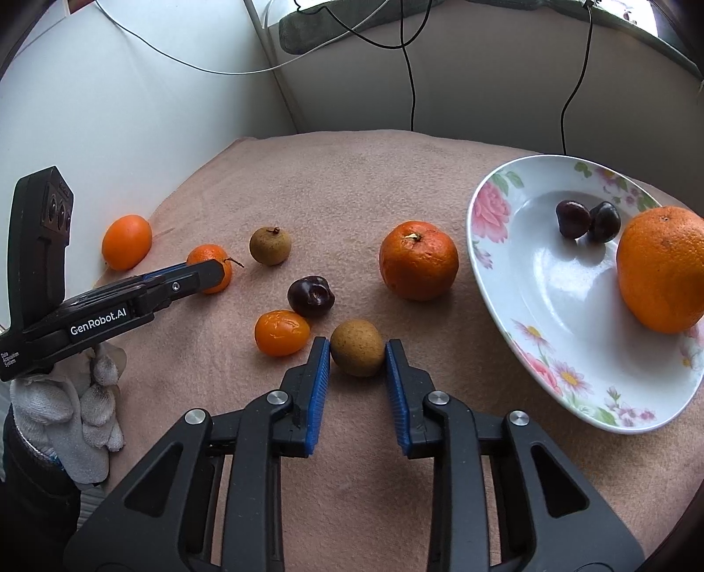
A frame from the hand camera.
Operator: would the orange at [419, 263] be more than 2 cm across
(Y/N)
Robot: Y.
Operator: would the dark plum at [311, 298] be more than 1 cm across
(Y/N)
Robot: Y.
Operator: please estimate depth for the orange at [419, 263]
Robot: 12.1 cm.
